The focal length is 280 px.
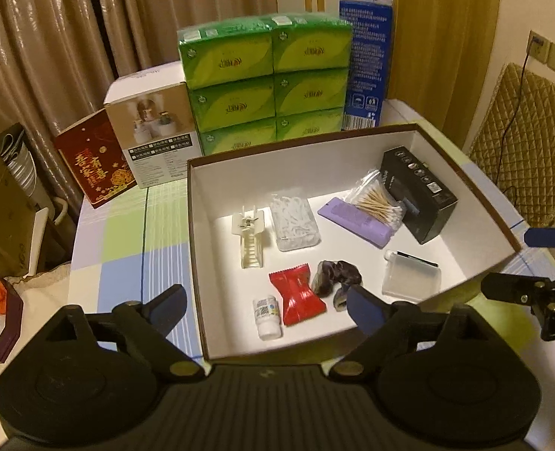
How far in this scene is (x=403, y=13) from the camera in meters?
0.476

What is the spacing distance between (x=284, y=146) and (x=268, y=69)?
5.46 inches

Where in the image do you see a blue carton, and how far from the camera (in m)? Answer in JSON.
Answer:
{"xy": [364, 59], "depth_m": 0.414}

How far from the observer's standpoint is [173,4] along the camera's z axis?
869mm

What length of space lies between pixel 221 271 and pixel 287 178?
15.9 centimetres

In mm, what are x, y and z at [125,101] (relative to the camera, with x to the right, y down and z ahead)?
(-222, -183, 341)

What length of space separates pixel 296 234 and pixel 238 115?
0.217 metres

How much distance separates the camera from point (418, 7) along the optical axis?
0.468m

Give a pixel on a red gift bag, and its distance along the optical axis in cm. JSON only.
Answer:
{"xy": [92, 162], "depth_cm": 38.1}

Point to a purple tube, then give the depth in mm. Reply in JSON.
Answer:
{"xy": [355, 221], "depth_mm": 385}

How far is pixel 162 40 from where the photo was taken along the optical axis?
0.990 metres

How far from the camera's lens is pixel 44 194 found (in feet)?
3.499

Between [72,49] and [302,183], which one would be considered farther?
[72,49]

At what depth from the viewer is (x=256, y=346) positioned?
0.989ft

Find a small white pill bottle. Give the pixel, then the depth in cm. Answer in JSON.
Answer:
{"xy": [266, 317], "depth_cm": 29.9}

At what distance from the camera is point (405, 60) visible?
1.912ft

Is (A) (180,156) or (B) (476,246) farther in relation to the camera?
(A) (180,156)

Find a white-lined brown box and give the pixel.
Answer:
[197,244]

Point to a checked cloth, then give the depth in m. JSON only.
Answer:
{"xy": [122, 244], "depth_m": 0.396}

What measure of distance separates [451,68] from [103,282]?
102.6 cm

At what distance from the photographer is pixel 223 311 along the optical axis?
0.323 m

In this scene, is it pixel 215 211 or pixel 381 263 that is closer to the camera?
pixel 381 263

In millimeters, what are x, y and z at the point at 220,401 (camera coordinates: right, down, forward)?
(-12, 37, 49)
